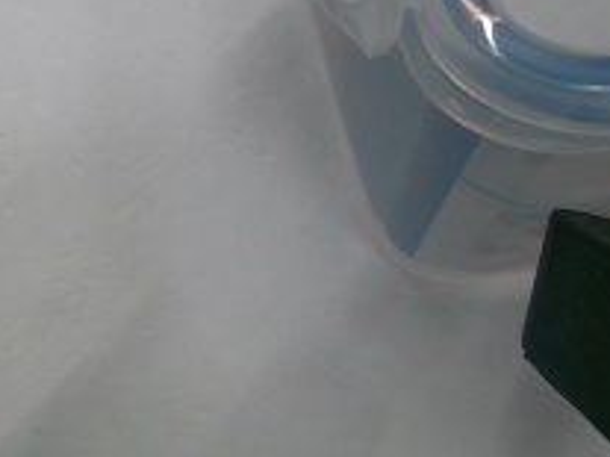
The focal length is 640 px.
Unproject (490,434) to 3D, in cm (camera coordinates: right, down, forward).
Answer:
(3.4, 3.8, 12.4)

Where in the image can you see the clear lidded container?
(573, 57)

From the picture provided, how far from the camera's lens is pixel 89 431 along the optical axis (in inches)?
4.59

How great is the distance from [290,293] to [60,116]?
7.2 centimetres

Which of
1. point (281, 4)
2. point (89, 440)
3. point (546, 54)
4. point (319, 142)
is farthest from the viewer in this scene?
point (281, 4)

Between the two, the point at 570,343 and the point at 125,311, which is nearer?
the point at 570,343

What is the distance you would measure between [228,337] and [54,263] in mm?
42

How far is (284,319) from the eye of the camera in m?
0.13

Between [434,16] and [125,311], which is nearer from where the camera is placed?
[434,16]

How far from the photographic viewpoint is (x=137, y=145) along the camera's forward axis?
0.15 meters

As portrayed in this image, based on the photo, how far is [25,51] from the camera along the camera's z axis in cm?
16.0

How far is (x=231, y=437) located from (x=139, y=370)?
0.88 inches

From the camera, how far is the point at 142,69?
0.16 metres

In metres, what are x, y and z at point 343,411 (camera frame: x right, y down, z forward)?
(0.007, 0.035, 0.124)

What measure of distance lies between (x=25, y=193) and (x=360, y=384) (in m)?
0.09

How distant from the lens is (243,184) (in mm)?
146

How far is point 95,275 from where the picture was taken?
5.19 inches

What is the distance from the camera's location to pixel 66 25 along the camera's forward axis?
0.17m
